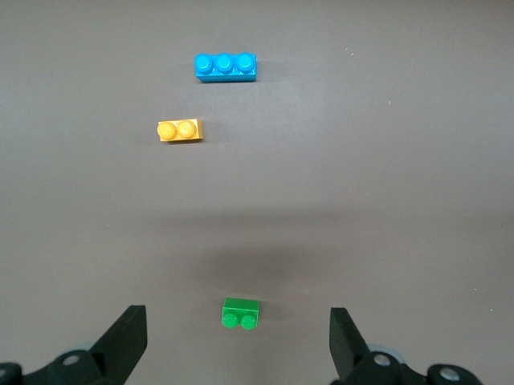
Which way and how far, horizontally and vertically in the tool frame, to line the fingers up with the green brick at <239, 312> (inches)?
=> left by 1.0 / down by 6.8
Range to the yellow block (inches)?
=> 19.6
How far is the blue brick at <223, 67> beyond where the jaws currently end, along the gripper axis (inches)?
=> 13.0
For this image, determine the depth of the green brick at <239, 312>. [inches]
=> 21.3
